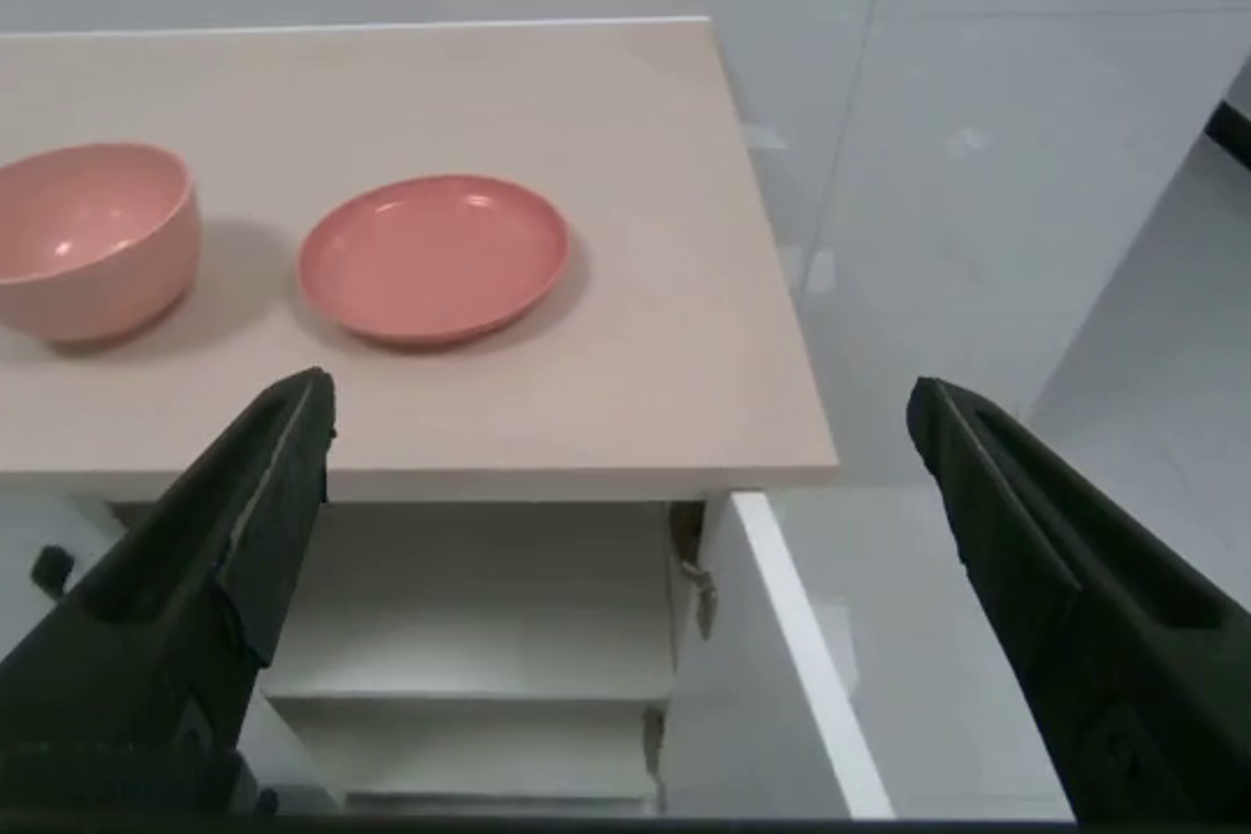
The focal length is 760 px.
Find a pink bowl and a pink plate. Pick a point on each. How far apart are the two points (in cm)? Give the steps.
Pink bowl: at (61, 237), depth ≈ 48.5 cm
Pink plate: at (434, 255), depth ≈ 49.4 cm
Difference in the image plane ≈ 23.9 cm
Depth difference = 49.4 − 48.5 = 0.9 cm
Distance = √(difference in the image plane² + depth difference²) = √(23.9² + 0.9²) = 23.9 cm
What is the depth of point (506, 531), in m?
0.78
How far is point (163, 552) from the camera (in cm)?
8.6
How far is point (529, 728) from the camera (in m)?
0.92
